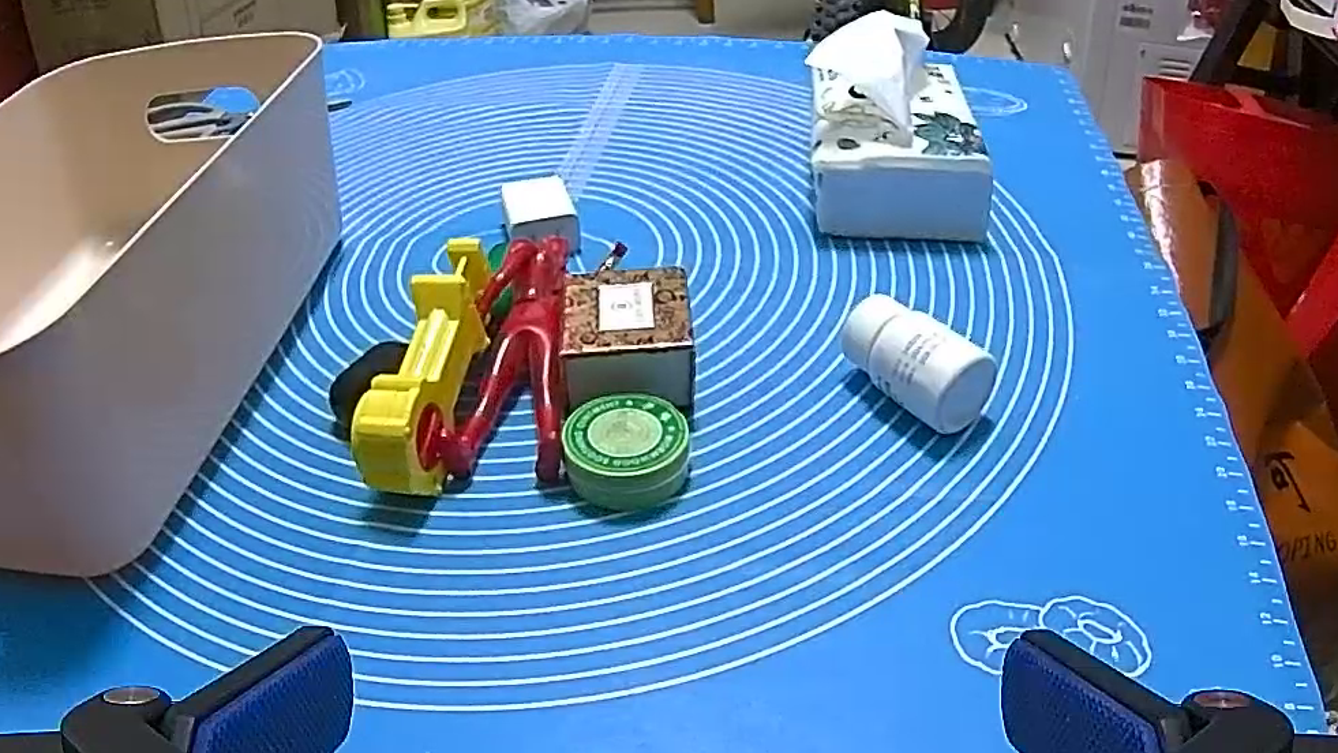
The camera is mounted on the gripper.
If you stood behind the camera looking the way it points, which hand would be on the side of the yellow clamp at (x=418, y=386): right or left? left
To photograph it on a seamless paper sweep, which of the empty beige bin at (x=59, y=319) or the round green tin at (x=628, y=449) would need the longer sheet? the empty beige bin
